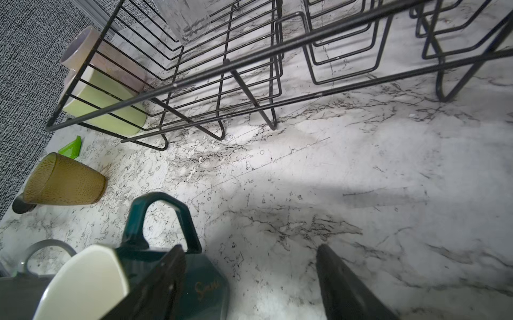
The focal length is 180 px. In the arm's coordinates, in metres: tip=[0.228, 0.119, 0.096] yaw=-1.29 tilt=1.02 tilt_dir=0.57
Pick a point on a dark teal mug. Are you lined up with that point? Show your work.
Dark teal mug: pixel (203, 299)
Spot straight below the gripper: (285, 254)
Gap right in the picture ≈ -0.049 m
Gap up in the picture ≈ -0.025 m
Picture right, in the arm's axes = (cos(yaw), sin(yaw)) = (cos(-1.29), sin(-1.29)) = (0.277, -0.961)
Picture up, in the arm's axes = (-sin(yaw), cos(yaw)) = (0.961, 0.277)
Move = gap right * picture right + gap up * picture up = -0.049 * (0.277, -0.961) + (-0.025) * (0.961, 0.277) = (-0.038, 0.040) m
Goal = tip + move = (0.228, 0.119) + (-0.038, 0.040) = (0.190, 0.159) m
Distance to move = sqrt((-0.038)^2 + 0.040^2) = 0.055 m
Lined up (within 0.02 m)? 0.055 >= 0.02, so no
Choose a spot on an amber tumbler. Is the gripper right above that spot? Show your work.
Amber tumbler: pixel (63, 182)
Spot straight below the gripper: (285, 254)
Gap right in the picture ≈ -0.307 m
Gap up in the picture ≈ 0.088 m
Picture right, in the arm's axes = (cos(yaw), sin(yaw)) = (cos(-1.29), sin(-1.29)) = (0.277, -0.961)
Picture up, in the arm's axes = (-sin(yaw), cos(yaw)) = (0.961, 0.277)
Move = gap right * picture right + gap up * picture up = -0.307 * (0.277, -0.961) + 0.088 * (0.961, 0.277) = (0.000, 0.319) m
Goal = tip + move = (0.228, 0.119) + (0.000, 0.319) = (0.228, 0.438) m
Distance to move = sqrt(0.000^2 + 0.319^2) = 0.319 m
Lined up (within 0.02 m)? 0.319 >= 0.02, so no
